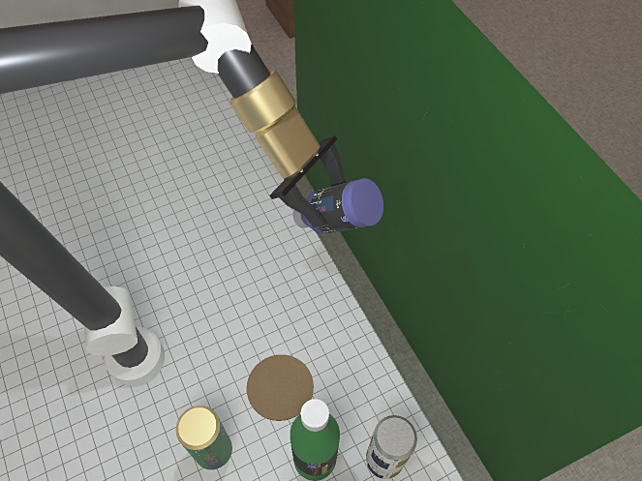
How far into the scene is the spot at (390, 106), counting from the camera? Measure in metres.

Roughly 1.173m

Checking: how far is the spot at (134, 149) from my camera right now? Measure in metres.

Roughly 1.115m

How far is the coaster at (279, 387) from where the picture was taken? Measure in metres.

Roughly 0.881m

